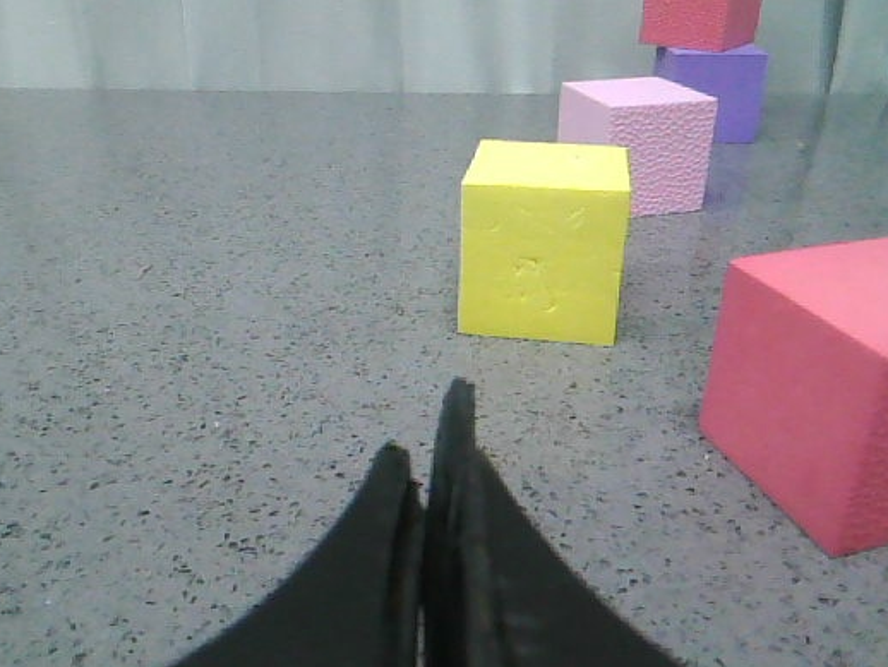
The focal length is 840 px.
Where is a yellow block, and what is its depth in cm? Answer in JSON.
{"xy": [544, 204], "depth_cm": 29.8}
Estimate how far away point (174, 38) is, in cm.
71.3
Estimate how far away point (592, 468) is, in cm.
25.0
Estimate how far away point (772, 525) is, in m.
0.228
